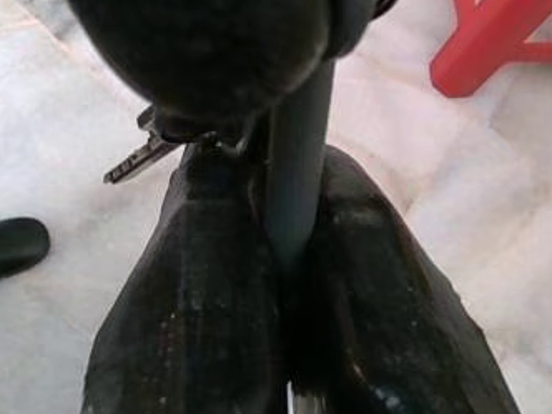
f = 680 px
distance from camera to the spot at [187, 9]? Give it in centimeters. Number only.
6.8
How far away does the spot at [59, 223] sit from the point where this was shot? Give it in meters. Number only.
0.821
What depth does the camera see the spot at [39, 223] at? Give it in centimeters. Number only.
79.4
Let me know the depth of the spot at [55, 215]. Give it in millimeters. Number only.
823
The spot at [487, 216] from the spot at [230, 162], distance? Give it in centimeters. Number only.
92.1
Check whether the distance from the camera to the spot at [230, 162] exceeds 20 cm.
nope
